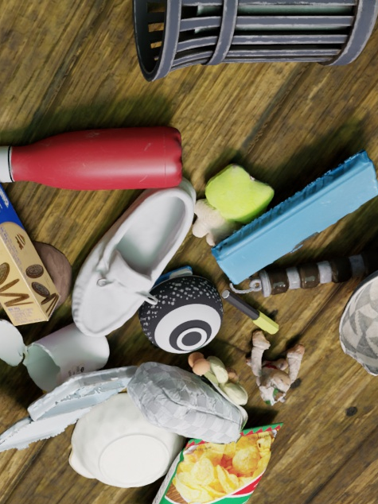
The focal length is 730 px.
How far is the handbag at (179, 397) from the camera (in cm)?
104.7
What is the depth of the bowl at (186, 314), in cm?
102.0
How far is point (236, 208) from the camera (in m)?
0.938
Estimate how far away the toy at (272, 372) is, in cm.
108.6
